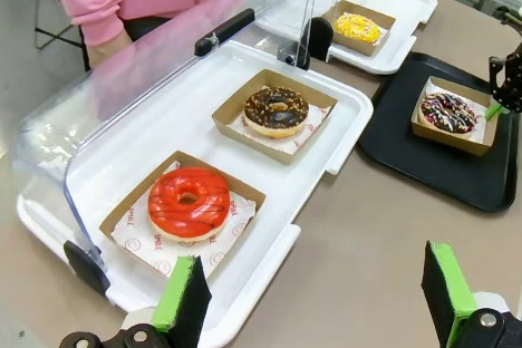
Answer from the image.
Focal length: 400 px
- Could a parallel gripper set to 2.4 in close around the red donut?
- no
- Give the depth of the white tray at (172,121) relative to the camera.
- around 21.9 in
